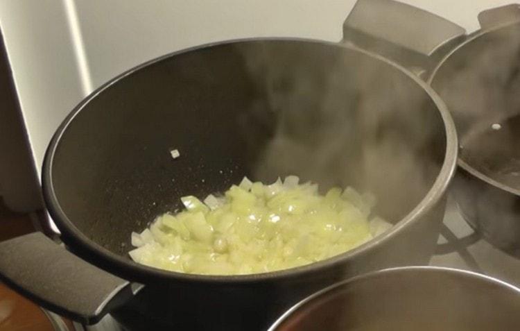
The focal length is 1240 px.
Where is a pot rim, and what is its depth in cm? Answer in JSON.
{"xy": [156, 273], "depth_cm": 71.0}
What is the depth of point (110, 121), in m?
0.877
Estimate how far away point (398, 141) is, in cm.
87.7
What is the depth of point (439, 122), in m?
0.800
